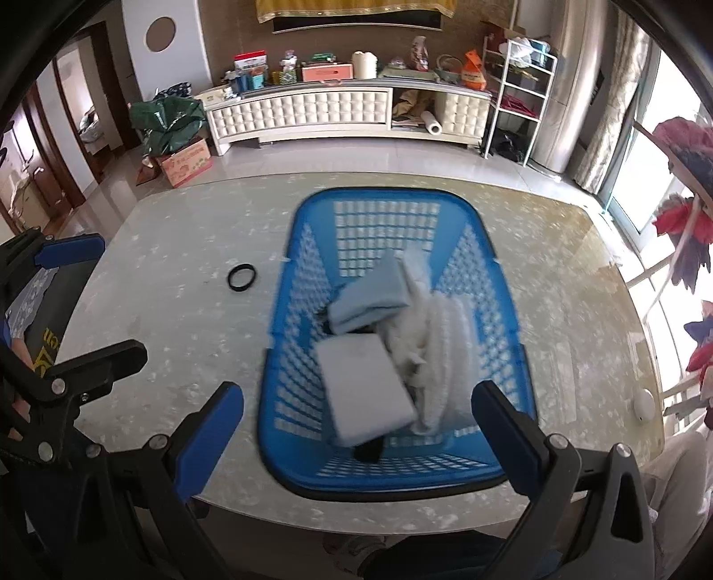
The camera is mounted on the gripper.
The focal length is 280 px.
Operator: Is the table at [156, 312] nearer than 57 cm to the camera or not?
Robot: Yes.
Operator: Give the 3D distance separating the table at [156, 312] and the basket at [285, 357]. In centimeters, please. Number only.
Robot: 31.7
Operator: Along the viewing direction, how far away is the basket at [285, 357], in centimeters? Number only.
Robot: 18.1
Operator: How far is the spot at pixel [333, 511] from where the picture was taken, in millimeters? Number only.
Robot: 219
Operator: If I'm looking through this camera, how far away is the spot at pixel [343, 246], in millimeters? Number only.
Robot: 300
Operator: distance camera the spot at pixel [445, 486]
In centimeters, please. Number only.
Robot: 12.7
